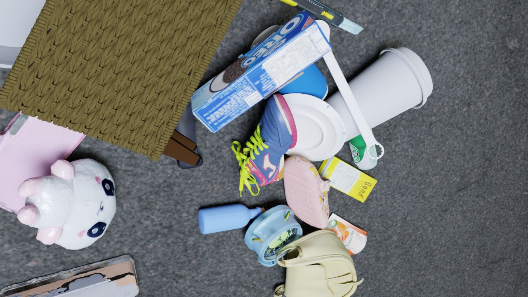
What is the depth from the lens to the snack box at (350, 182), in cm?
84.1
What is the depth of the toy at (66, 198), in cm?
55.2
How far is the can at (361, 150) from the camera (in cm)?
80.7
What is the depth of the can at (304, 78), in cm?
66.1
